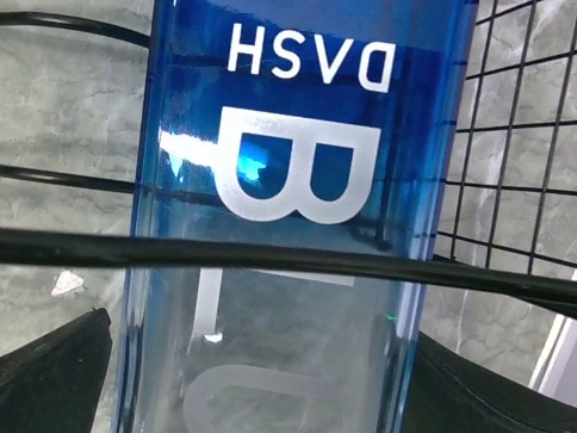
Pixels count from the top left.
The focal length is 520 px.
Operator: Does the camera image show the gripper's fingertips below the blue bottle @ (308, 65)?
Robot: Yes.
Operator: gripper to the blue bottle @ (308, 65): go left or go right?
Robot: With the gripper as reference, the blue bottle @ (308, 65) sits to the right.
